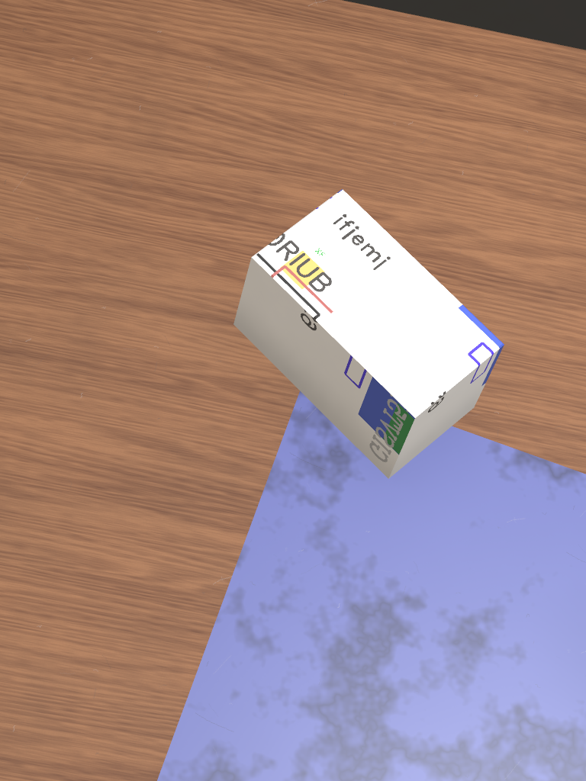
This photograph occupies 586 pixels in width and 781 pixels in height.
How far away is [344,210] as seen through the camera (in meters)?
1.231

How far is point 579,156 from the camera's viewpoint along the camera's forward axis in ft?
4.469

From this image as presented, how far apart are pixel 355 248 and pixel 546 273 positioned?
0.150 m

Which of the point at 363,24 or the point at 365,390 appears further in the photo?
the point at 363,24

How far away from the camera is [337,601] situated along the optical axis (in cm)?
120.6

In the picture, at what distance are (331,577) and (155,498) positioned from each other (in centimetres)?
10.1

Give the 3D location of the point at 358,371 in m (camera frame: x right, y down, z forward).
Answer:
(0.034, -0.010, 1.196)

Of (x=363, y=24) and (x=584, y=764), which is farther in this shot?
(x=363, y=24)

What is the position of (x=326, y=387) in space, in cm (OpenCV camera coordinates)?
(1.8, -0.2, 123.3)

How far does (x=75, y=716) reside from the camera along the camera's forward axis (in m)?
1.156

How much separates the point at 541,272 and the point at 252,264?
194 mm

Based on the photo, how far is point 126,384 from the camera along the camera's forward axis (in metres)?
1.247

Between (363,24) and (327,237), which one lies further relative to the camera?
(363,24)

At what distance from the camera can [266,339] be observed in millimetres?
1253

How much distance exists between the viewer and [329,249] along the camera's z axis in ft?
3.997

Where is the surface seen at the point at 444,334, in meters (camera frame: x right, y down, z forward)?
(0.079, -0.029, 1.205)

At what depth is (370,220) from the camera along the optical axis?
48.45 inches

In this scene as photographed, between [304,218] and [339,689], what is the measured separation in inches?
9.72

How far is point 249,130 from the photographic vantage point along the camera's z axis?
4.381 feet

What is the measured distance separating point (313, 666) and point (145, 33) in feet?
1.309

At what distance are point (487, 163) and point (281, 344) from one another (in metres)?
0.192
